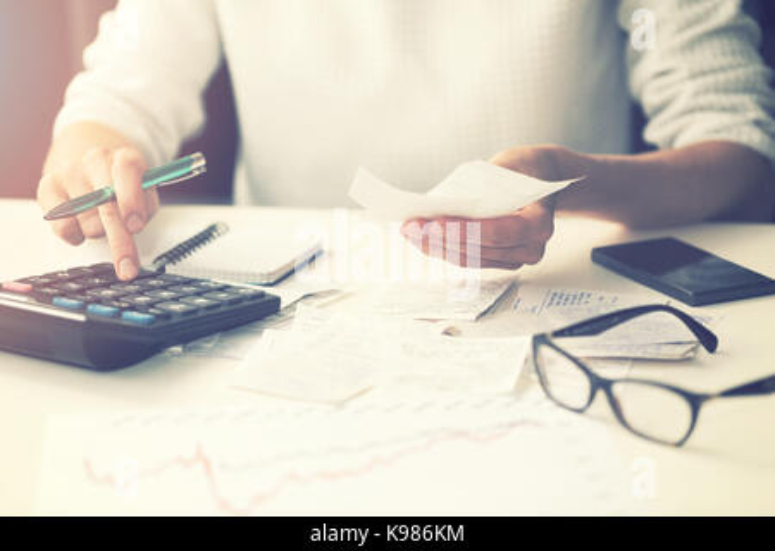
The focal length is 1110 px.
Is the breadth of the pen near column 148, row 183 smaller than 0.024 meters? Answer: yes
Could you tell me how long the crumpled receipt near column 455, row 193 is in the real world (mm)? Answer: 162
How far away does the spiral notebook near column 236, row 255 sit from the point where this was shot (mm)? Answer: 890
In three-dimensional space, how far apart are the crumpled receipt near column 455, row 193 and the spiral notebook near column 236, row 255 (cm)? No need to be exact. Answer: 20
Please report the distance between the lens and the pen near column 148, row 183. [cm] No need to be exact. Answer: 89
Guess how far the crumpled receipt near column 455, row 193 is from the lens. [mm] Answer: 789
